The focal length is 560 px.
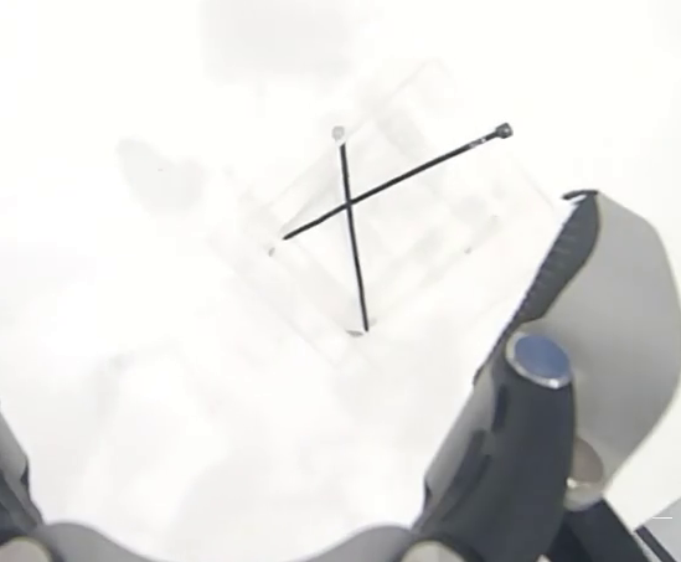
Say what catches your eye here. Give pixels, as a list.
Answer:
- faint clear block [434,176]

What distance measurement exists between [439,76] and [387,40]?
1.06 inches

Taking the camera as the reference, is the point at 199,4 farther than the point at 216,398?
No

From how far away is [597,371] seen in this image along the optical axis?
8.7cm

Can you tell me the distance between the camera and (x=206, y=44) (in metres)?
0.21

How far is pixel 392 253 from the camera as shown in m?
0.26

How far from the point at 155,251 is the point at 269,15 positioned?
0.366 feet

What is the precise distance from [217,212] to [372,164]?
2.76 inches

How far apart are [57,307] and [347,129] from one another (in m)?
0.15

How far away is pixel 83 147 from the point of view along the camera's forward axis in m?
0.21

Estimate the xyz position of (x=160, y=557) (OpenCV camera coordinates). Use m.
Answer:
(-0.096, 0.141, 0.303)

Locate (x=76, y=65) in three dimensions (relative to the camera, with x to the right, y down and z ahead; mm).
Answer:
(-107, -87, 200)

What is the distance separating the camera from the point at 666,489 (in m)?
0.33

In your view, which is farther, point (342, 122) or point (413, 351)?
point (413, 351)

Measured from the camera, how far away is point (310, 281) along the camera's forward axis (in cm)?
25.5

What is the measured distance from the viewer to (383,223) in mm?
250

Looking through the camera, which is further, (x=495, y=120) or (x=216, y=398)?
(x=216, y=398)

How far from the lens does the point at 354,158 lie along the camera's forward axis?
0.23 m
